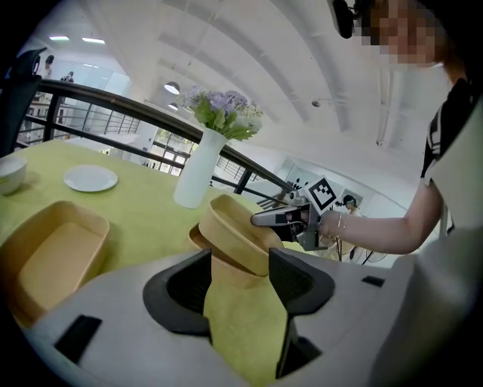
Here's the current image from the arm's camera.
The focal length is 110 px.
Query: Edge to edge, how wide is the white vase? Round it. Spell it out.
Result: Three inches
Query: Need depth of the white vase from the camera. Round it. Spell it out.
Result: Twelve inches
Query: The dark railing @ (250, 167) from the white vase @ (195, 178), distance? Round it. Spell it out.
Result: Twenty-four inches
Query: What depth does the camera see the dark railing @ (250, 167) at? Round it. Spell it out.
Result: Thirty-four inches
